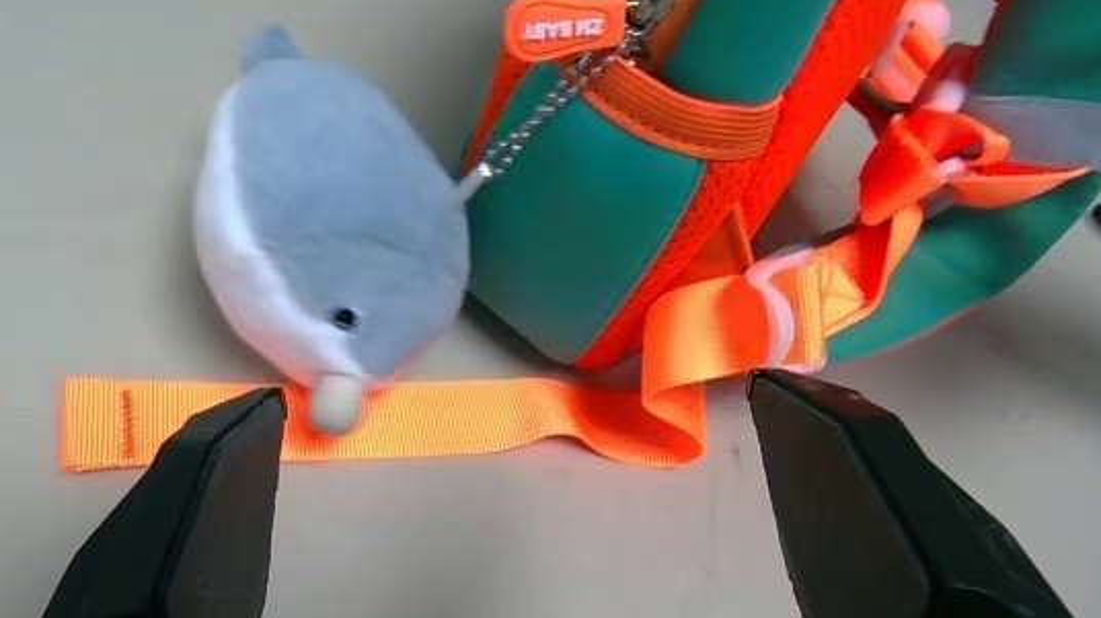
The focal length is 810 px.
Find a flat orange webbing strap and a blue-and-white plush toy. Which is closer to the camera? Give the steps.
Flat orange webbing strap: at (440, 423), depth ~ 24.0 cm
Blue-and-white plush toy: at (327, 220), depth ~ 18.9 cm
Depths: 18.9 < 24.0
Answer: blue-and-white plush toy
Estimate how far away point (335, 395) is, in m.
0.20
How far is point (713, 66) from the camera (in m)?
0.17
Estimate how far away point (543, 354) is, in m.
0.25
